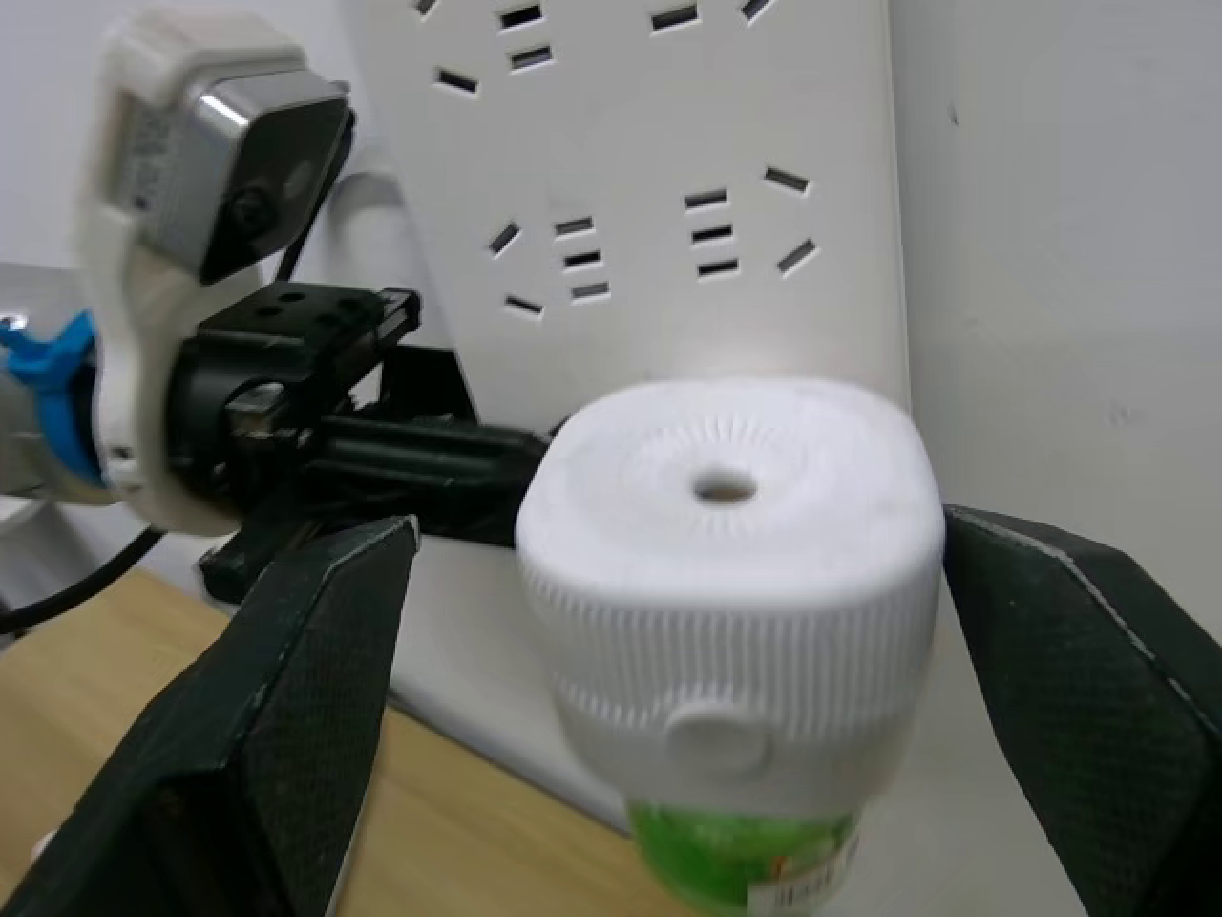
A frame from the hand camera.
Please work out how wide the white cap is. Measure in m.
Answer:
Roughly 0.049 meters.
How far is the white cap from where the picture was taken? Measure in m.
Answer:
Roughly 0.092 meters.
